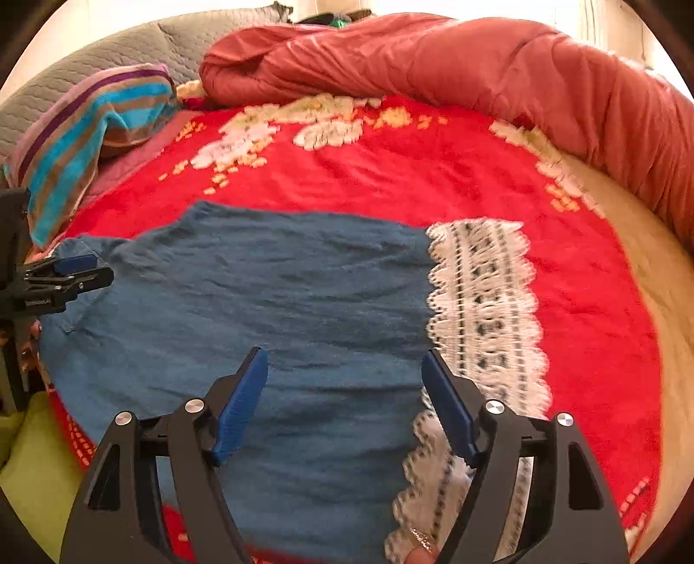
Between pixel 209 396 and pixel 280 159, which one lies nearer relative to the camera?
pixel 209 396

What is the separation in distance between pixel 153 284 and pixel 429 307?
0.697 feet

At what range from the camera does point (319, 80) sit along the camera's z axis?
1.538 ft

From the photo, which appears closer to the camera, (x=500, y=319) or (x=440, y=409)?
(x=440, y=409)

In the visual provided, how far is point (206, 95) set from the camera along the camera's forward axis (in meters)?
0.626

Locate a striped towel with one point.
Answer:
(87, 130)

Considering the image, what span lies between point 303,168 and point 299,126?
158 millimetres

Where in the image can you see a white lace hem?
(486, 304)

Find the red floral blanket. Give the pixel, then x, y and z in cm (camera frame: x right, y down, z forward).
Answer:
(412, 174), at (7.5, -12.4, 27.2)

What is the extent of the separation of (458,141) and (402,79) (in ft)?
0.736

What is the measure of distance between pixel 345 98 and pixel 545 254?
501 mm

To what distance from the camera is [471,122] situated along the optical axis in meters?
0.354

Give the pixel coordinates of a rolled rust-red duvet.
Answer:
[477,65]

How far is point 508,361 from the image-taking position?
0.110 m

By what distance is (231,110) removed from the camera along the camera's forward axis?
0.550m

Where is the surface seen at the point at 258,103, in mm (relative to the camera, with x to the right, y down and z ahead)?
(-221, -462, 535)

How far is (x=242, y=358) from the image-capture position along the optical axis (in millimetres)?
138

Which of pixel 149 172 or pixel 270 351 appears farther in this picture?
pixel 149 172

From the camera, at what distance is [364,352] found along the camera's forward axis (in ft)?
0.451

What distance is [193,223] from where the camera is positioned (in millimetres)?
220

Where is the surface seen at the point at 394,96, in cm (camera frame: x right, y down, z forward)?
(9.9, -37.7, 42.8)
